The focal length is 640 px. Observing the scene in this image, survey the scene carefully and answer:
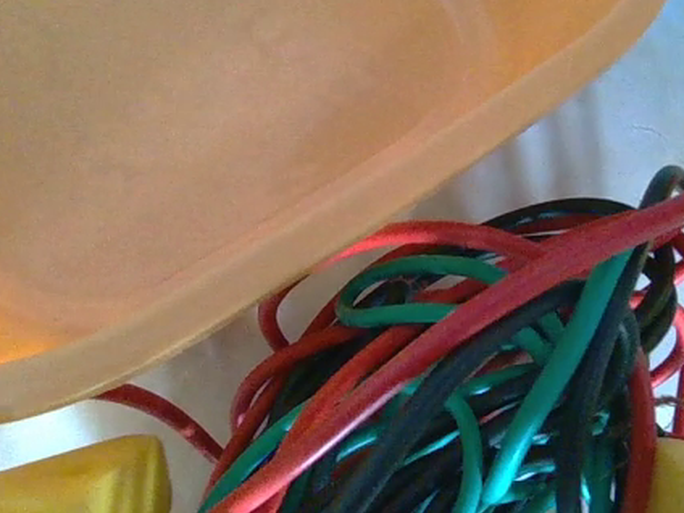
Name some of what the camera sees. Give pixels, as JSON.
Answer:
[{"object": "cables", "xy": [502, 383]}]

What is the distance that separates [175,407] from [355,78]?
8.3 cm

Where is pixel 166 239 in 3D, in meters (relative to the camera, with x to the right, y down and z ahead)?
(-0.036, -0.004, 0.135)

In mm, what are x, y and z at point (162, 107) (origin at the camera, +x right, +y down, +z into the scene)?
(-40, -33, 144)

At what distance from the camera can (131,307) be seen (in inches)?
5.16

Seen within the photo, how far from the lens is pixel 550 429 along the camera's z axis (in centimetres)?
8.5

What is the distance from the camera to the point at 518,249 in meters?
0.09

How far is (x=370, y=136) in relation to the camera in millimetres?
144

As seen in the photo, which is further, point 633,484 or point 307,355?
point 307,355

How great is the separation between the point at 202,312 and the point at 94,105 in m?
0.09

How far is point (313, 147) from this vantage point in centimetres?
14.3

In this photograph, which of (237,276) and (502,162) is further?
(502,162)

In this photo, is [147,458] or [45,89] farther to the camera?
[45,89]

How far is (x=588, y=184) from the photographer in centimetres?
15.2

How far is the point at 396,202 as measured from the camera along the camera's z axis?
0.266 feet

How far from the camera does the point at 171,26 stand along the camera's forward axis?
5.89 inches

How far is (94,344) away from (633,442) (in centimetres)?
7.1

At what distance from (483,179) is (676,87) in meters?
0.06
